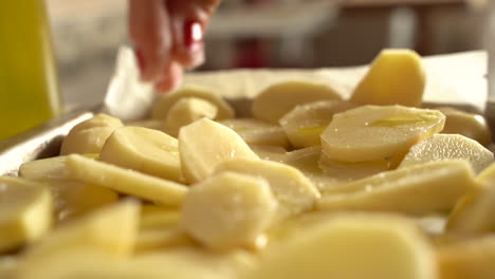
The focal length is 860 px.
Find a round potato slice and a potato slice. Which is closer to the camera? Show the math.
Round potato slice: pixel (378, 132), depth ≈ 43.9 cm
Potato slice: pixel (405, 188), depth ≈ 36.4 cm
Comparison: 36.4 < 43.9
Closer: potato slice
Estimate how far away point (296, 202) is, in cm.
37.8
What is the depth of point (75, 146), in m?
0.475
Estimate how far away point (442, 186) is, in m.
0.364
